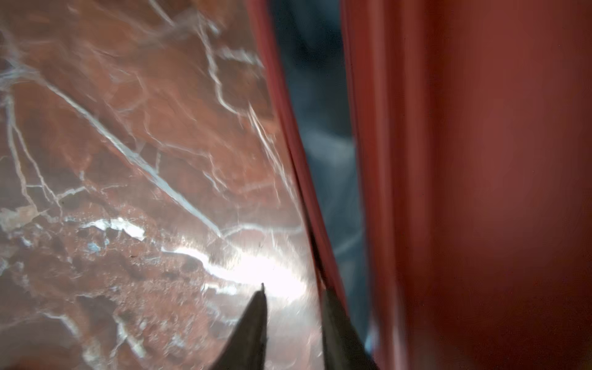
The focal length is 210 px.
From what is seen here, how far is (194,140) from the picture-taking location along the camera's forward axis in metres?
0.19

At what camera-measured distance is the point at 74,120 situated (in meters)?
0.18

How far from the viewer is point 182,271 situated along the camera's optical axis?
211 mm

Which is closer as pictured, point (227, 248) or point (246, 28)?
point (246, 28)

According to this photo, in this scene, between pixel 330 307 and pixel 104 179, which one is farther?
pixel 104 179

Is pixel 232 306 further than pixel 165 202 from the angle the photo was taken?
Yes

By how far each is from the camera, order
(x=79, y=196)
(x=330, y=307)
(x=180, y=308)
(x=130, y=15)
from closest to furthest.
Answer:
(x=330, y=307)
(x=130, y=15)
(x=79, y=196)
(x=180, y=308)

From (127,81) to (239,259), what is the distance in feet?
0.59

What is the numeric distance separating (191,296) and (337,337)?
7.85 inches

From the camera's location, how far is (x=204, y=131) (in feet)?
0.62

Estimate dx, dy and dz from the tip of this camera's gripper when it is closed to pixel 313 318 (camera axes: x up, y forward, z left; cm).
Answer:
(-9.2, 13.9, -2.1)

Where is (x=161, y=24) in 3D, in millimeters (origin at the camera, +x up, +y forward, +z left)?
(124, 172, 111)

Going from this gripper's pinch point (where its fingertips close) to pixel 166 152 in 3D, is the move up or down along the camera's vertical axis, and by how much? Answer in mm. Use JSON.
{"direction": "up", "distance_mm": 78}

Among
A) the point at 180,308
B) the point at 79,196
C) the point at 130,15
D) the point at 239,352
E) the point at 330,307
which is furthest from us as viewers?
the point at 180,308

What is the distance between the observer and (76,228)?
194mm

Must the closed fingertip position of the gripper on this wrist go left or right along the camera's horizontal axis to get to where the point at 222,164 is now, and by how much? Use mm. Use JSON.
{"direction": "left", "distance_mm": 68}

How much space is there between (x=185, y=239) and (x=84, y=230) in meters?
0.09

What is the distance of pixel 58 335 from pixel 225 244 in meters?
0.19

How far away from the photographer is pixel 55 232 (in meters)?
0.19

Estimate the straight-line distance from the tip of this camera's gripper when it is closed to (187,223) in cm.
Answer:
15.1

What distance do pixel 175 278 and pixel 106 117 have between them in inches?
6.05

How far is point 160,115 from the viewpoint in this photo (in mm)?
184

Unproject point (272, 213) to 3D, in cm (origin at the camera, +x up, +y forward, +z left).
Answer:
(-2.7, 20.9, 2.2)

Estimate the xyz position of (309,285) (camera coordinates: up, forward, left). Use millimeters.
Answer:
(-104, 227, -16)

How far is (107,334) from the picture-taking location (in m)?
0.21

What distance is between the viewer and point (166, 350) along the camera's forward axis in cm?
22.4

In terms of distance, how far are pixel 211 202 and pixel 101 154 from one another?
10.2cm
